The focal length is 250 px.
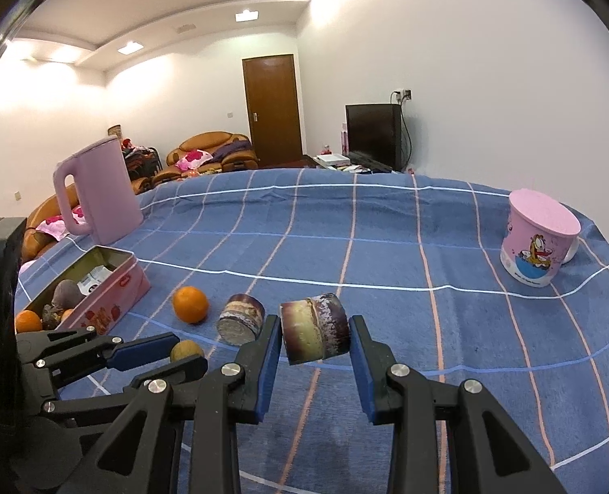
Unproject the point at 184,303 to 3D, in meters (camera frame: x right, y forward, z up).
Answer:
(-0.109, 0.202, -0.050)

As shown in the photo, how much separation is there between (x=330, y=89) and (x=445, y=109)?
77.59 inches

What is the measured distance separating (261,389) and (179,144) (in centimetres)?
458.6

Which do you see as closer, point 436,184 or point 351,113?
point 436,184

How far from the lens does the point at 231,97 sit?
3580mm

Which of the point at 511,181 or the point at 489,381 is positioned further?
the point at 511,181

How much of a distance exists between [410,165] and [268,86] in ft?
11.11

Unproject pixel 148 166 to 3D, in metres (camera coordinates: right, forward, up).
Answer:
(-2.493, 3.268, 1.307)

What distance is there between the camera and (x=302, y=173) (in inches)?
15.27

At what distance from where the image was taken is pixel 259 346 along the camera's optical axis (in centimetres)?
9.3

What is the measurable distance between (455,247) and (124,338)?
0.39 metres

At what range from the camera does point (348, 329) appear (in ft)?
0.36

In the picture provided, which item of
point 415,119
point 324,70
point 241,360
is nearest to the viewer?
point 241,360

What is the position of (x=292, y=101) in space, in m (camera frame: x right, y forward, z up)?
(-0.236, 3.883, 2.601)

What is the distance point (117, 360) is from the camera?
112 mm

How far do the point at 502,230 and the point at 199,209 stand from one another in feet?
1.62

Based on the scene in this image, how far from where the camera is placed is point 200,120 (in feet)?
11.83

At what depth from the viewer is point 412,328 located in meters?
0.18

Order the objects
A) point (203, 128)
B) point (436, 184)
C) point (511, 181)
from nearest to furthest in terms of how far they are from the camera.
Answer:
point (436, 184) < point (511, 181) < point (203, 128)

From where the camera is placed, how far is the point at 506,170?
0.77m

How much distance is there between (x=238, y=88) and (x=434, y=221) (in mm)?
4408

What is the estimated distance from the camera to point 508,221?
219 millimetres

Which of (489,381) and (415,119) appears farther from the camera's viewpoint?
(415,119)
